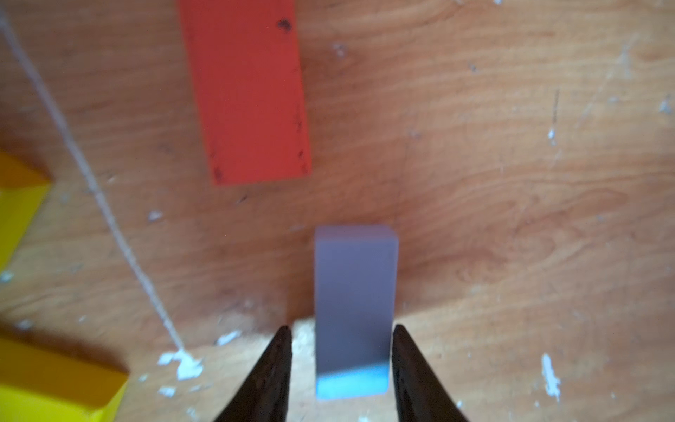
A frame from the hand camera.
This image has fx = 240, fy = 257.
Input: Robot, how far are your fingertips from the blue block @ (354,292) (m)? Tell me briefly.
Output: The blue block @ (354,292) lies roughly 0.029 meters from the fingertips.
